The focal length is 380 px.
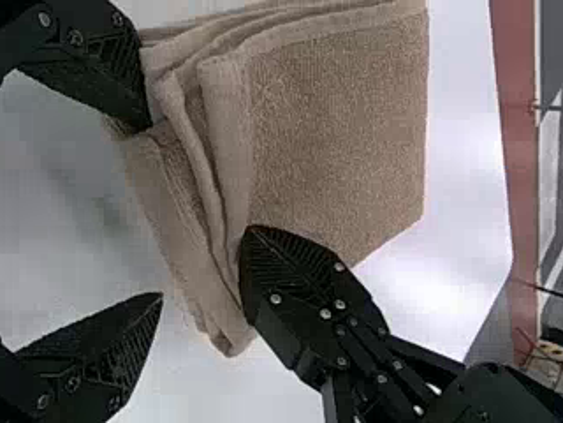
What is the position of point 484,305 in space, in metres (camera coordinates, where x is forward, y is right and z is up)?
(0.657, 0.365, -0.169)

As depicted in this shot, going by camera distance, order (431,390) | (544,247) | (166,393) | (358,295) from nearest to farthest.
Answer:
(431,390)
(358,295)
(166,393)
(544,247)

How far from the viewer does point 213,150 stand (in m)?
0.195

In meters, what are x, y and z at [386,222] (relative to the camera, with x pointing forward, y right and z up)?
(0.288, 0.081, -0.009)

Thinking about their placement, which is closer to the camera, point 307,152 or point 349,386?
point 349,386

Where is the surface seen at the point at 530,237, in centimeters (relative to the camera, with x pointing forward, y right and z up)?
(395.1, 271.6, -27.9)

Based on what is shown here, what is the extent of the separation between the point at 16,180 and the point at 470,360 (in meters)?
4.144

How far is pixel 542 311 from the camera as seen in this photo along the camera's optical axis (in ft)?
17.987

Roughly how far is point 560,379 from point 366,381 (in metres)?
6.048

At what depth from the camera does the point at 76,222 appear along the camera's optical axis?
0.193m

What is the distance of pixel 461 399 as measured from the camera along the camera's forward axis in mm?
153

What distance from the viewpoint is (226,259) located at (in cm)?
22.1

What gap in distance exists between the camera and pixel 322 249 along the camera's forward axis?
0.728ft

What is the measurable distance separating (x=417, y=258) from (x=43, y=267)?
37.7 cm

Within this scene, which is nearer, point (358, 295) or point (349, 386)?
point (349, 386)

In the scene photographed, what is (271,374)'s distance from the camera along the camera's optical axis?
328 millimetres

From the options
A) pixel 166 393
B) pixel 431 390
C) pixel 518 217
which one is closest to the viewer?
pixel 431 390

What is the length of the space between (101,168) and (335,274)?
0.131m

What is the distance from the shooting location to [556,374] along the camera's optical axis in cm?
463.9

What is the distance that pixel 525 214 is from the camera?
358.8cm

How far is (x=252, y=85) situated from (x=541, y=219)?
4.856 m

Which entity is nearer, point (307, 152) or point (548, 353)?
point (307, 152)

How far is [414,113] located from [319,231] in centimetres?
10.8
